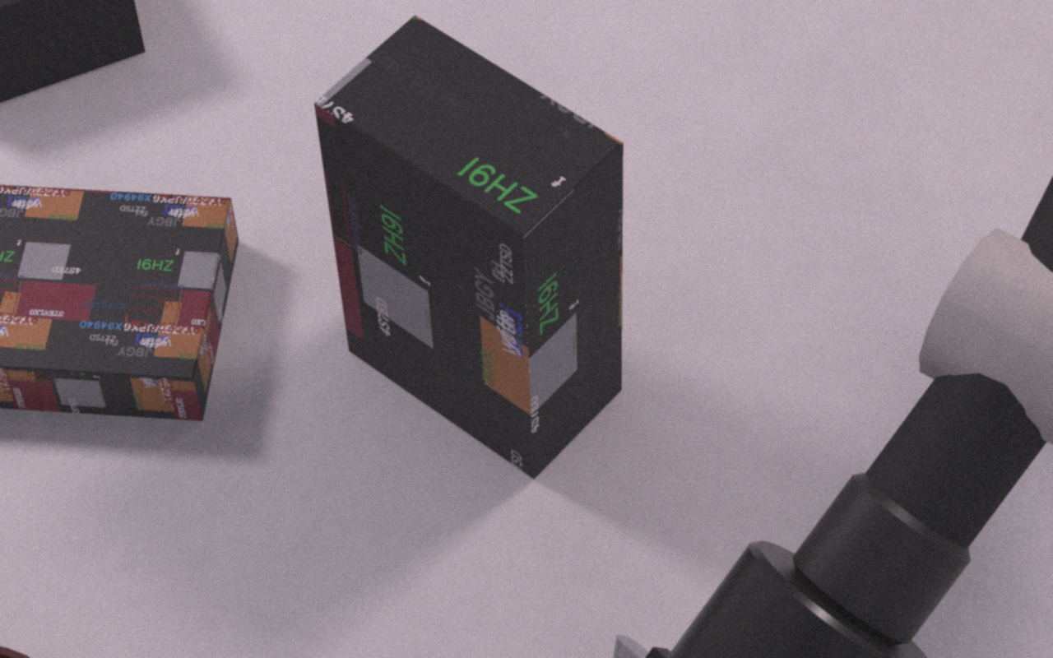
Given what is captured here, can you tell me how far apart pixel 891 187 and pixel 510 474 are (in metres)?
0.231

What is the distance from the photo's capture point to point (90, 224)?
113.3 cm

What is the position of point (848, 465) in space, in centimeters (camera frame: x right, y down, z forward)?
(13.6, 5.8, 108.8)

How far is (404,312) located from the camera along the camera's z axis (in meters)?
1.064

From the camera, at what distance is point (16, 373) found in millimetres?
1092

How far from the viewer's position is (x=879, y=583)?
0.851 meters

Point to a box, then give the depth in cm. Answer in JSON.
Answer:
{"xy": [476, 242], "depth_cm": 98.0}

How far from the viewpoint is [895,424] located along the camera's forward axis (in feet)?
3.607

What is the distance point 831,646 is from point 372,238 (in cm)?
29.2

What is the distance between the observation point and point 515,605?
1052mm

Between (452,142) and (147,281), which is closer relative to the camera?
(452,142)

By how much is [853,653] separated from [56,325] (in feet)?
1.372

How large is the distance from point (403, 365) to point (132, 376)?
0.376 ft

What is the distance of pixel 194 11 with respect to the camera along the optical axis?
1.251 m

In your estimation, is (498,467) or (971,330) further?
(498,467)

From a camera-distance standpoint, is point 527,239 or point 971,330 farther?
point 527,239

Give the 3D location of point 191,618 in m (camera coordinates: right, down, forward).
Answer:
(-0.137, 0.118, 1.053)

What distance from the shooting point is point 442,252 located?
1.006 m
